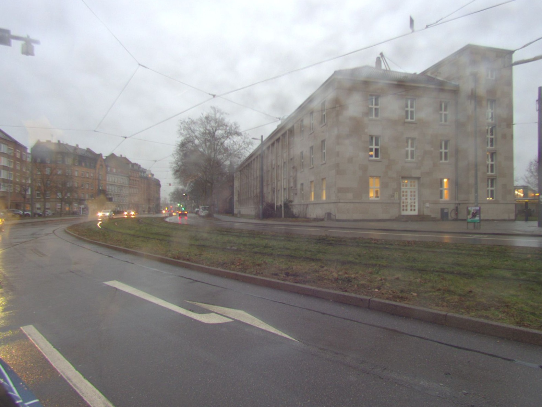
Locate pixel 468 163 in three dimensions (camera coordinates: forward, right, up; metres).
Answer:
(30.45, 17.71, 3.52)

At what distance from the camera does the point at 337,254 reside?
10600 mm

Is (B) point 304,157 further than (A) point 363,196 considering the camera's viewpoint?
Yes

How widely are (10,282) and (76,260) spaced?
2959 mm

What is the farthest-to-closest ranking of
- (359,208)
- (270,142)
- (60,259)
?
1. (270,142)
2. (359,208)
3. (60,259)

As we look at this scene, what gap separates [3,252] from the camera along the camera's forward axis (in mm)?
12723

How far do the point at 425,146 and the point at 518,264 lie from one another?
2525cm

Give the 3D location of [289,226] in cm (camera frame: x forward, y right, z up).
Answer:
(2694, 151, -177)

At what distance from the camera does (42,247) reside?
45.3 ft

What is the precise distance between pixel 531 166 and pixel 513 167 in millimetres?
48757

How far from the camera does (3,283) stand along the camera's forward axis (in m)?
7.05

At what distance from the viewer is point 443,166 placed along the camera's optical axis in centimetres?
3146

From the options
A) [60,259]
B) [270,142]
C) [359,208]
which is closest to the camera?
[60,259]

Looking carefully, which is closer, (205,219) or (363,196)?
(363,196)

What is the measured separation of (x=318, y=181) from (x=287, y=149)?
1238 cm

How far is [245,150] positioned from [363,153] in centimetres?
2955

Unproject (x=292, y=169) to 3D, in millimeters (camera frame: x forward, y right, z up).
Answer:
(40283, 2586, 3930)

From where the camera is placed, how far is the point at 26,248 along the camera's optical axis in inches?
540

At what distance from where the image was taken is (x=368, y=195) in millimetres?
29572

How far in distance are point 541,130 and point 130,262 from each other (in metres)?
25.6

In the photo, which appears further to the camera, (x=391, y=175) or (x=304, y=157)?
(x=304, y=157)

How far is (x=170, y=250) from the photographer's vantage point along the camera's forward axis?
1140 centimetres

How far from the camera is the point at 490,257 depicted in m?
9.15
